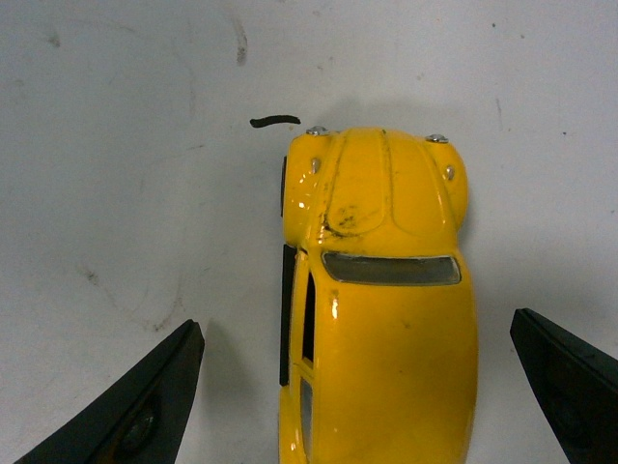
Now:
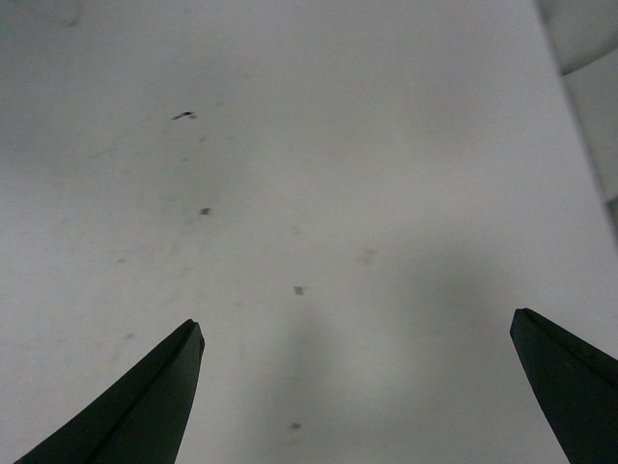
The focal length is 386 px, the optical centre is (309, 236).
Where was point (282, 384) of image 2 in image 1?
out of view
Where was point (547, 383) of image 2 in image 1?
on the gripper
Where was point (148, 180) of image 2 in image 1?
out of view
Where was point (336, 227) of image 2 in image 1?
out of view
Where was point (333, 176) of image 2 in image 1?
out of view
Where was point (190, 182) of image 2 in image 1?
out of view
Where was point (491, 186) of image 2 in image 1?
out of view
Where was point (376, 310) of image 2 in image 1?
out of view
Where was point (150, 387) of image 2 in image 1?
on the gripper
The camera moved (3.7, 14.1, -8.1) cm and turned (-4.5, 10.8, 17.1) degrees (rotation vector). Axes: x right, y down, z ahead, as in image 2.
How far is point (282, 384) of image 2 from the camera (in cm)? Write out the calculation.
Same point in image 1: out of view, so can't triangulate
Estimated depth: about 19.3 cm
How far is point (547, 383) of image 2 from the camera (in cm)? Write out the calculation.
Same point in image 1: it moves with the camera, so can't triangulate
Estimated depth: about 8.8 cm
